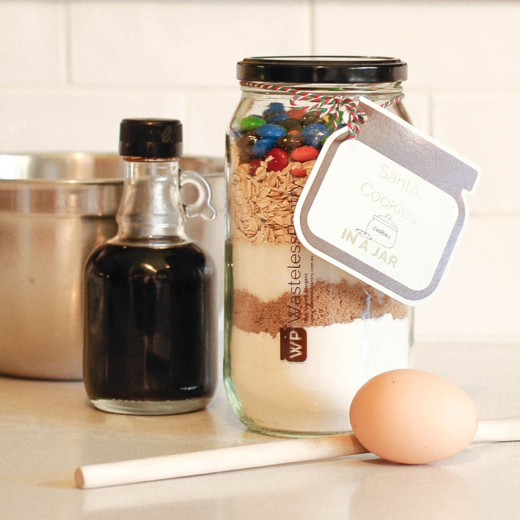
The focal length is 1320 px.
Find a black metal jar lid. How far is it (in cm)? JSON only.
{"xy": [322, 68], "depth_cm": 61.3}
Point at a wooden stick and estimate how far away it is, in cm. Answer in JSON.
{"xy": [216, 460], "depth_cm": 59.8}
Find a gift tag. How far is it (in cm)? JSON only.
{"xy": [386, 205], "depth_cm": 62.9}
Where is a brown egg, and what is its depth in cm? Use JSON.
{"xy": [412, 417], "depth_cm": 58.8}
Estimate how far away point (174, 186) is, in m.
0.691
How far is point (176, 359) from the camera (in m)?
0.684
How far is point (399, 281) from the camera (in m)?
0.633
